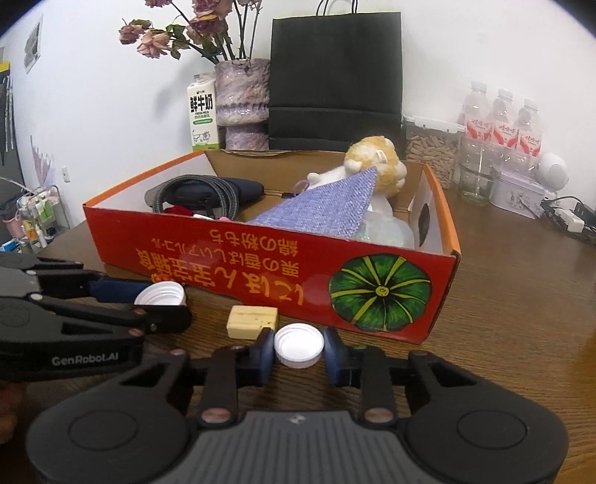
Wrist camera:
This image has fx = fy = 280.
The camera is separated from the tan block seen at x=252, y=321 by 17.6 centimetres.
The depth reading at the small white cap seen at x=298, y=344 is 14.7 centimetres.
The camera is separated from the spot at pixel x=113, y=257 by 24.1 centimetres.
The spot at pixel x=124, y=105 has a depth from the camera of 72.0 centimetres.
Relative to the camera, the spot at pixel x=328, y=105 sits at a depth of 44.6 centimetres.
